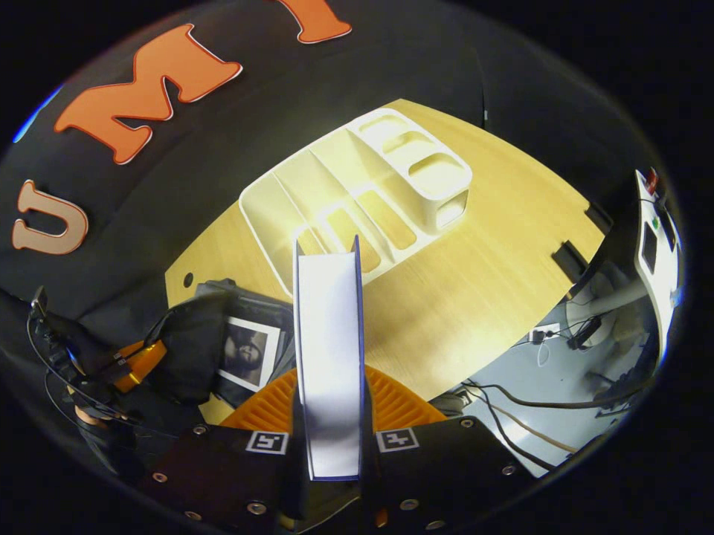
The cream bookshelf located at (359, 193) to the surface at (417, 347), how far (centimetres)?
approx. 37.3 cm
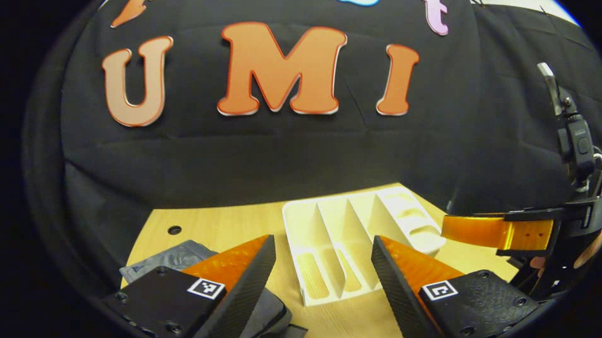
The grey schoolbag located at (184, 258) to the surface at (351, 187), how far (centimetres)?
approx. 70.8 cm
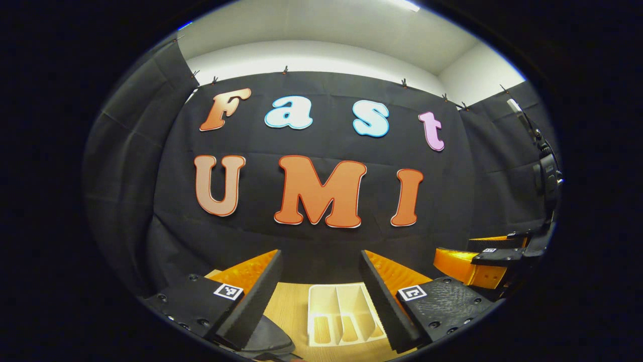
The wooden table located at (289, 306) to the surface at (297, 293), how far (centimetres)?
approx. 11.3 cm
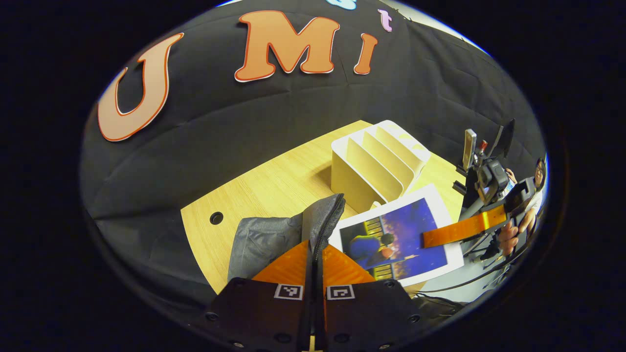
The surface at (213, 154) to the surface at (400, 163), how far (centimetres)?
approx. 60.2 cm
